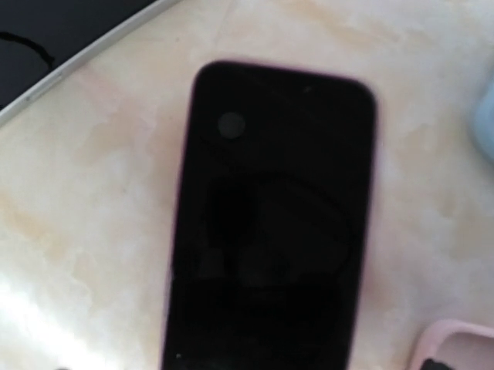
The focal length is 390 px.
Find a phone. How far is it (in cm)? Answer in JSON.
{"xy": [276, 181], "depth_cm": 14.9}
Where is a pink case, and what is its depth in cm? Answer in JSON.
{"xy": [460, 344], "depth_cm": 15.0}
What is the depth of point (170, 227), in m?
0.147
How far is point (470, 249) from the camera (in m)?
0.153
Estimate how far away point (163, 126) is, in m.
0.150
